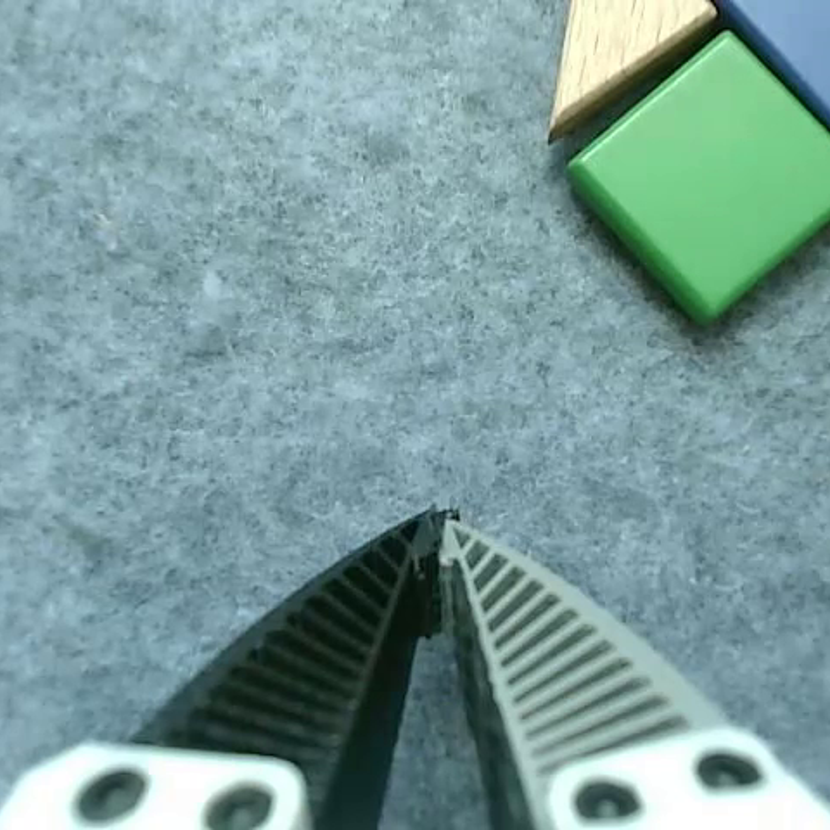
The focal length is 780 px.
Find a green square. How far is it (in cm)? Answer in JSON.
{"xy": [716, 177], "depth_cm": 12.7}
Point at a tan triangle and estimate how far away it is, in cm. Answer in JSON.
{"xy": [616, 42], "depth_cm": 12.9}
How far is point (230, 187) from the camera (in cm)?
14.0
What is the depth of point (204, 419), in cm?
13.7
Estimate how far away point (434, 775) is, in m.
0.127
